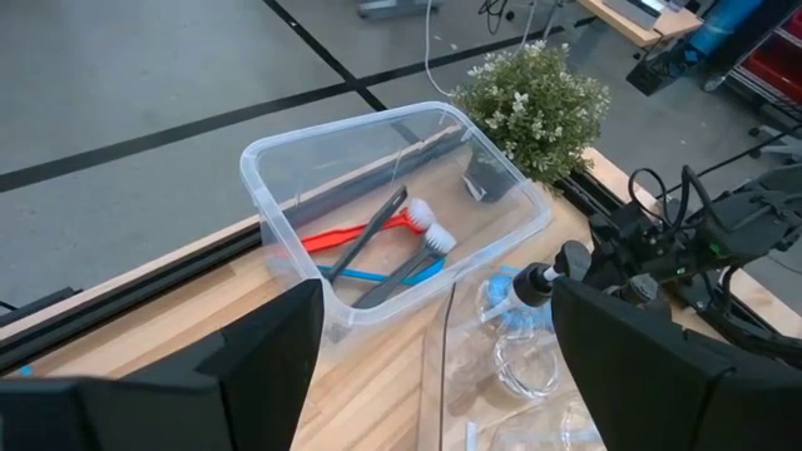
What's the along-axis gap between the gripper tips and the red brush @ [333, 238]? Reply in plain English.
The forward offset of the red brush @ [333, 238] from the gripper's fingertips along the approach axis is 34.2 centimetres.

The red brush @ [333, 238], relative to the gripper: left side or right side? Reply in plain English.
With respect to the fingers, the red brush @ [333, 238] is located on the left.

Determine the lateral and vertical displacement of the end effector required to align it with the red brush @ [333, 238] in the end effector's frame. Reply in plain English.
Aligning the claw with the red brush @ [333, 238] in the tool frame takes 9.3 centimetres to the left and 11.5 centimetres down.

